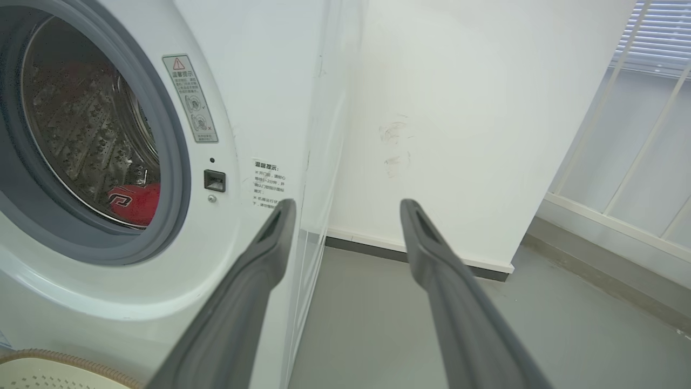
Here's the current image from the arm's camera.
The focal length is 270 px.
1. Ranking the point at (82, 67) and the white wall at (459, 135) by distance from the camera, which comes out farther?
My answer is the white wall at (459, 135).
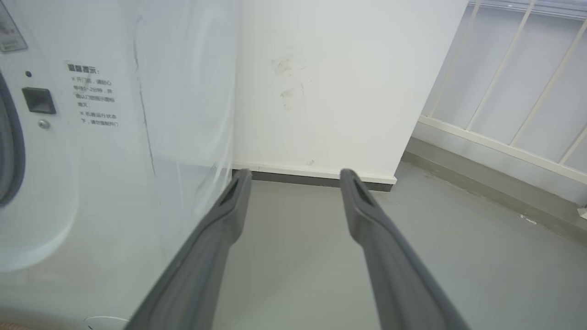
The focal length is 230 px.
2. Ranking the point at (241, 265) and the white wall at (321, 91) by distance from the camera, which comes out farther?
My answer is the white wall at (321, 91).
